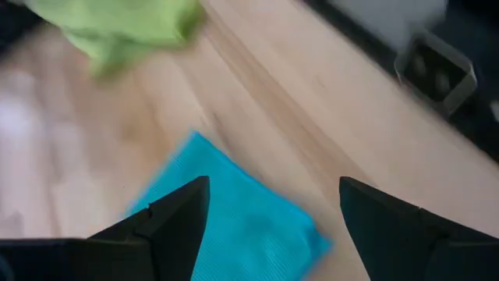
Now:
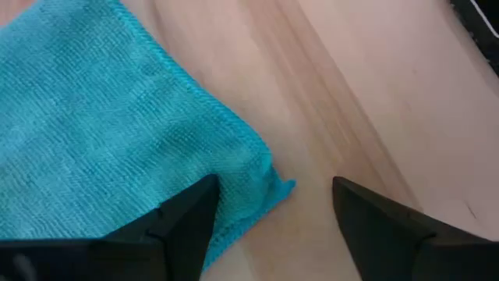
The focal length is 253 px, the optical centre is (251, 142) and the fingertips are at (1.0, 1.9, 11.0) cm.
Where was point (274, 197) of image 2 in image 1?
[320, 250]
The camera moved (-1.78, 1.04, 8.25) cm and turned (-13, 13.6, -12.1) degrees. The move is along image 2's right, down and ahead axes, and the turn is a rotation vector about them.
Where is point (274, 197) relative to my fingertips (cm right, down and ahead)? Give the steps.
Match in image 1: (320, 250)
Lens distortion: small
Without the rotation = (320, 250) rotated by (13, -13.6, 12.1) degrees = (240, 190)
Shift in x = 240 - 274 = -34 px
Pixels from centre = 240 - 251 = -11 px
Depth = (focal length * move right - pixels from centre * move ahead) / shift = (253 * (-1.78) - (-11) * 8.25) / (-34) = (-450.34 - (-90.75)) / (-34) = -359.59 / (-34) = 10.6 cm
Right of the camera = (x - centre x) * depth / focal length = (274 - 251) * 10.6 / 253 = 1.0 cm
Down from the camera = (y - centre y) * depth / focal length = (197 - 142) * 10.6 / 253 = 2.3 cm
Offset = (right, down, depth) - fingertips = (1.0, 2.3, 10.6) - (1.0, 1.9, 11.0) = (0.0, 0.4, -0.4) cm
Would the fingertips close on that exact spot? yes
